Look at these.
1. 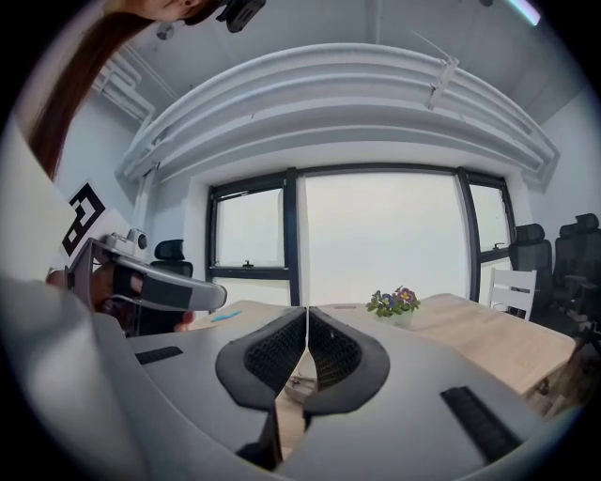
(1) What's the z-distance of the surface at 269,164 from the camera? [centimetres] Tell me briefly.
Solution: Somewhere near 110.4 cm.
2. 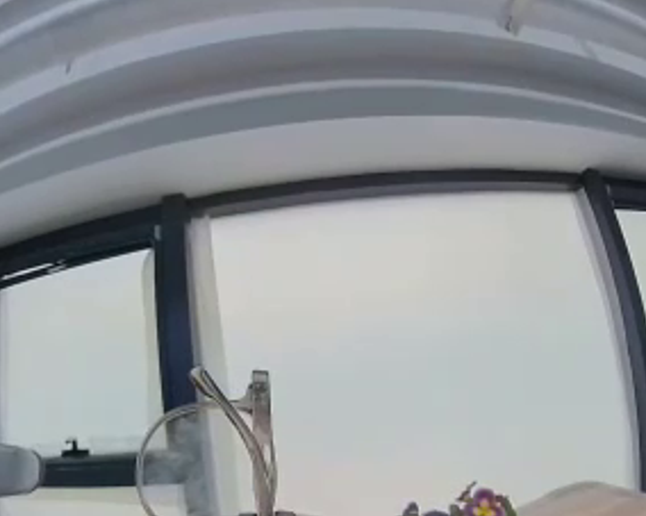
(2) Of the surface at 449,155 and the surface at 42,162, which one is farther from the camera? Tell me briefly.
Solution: The surface at 449,155 is further away.
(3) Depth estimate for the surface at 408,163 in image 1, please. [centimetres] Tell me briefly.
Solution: Maybe 102.6 cm.
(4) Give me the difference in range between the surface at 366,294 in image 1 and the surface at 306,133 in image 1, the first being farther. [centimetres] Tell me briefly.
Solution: Around 16.2 cm deeper.
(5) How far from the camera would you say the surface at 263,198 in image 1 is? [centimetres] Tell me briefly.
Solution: The camera is 125.6 cm from the surface at 263,198 in image 1.
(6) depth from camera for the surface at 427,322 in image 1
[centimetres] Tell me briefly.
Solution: It's about 42.3 cm away.
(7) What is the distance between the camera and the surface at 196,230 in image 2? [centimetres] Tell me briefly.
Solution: Around 117.1 cm.
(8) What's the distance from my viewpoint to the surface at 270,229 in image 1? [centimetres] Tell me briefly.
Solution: It's 123.0 cm away.
